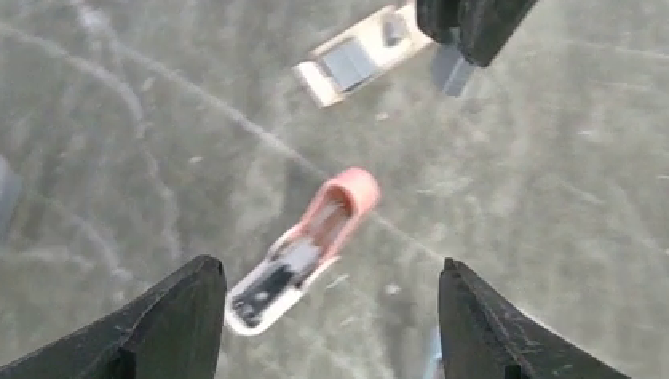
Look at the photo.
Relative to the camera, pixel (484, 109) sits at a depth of 0.396 m.
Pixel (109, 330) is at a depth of 0.100 m.
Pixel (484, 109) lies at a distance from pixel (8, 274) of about 0.279 m.
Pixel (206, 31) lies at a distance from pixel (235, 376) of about 0.199 m.
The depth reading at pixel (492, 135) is 0.393 m.
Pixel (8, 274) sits 0.377 m from the camera.
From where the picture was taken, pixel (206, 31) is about 0.411 m away.
